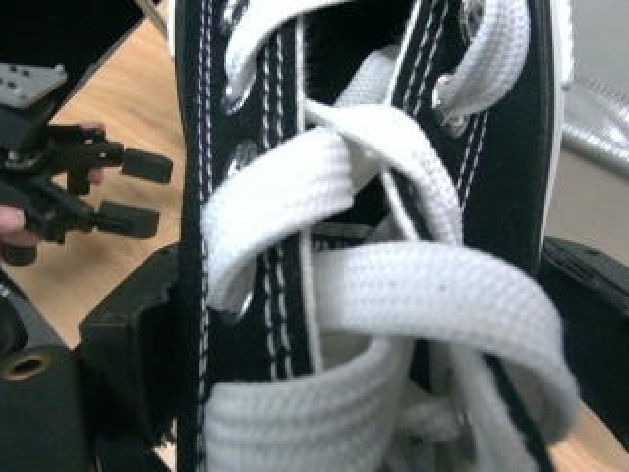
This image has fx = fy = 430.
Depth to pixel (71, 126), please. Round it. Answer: 36 centimeters
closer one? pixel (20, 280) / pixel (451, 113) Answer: pixel (451, 113)
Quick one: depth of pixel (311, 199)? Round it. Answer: 5 centimeters
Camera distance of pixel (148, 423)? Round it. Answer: 7 centimeters
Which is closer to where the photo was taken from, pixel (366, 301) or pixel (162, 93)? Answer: pixel (366, 301)
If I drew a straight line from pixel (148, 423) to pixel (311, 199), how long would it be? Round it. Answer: 4 centimeters
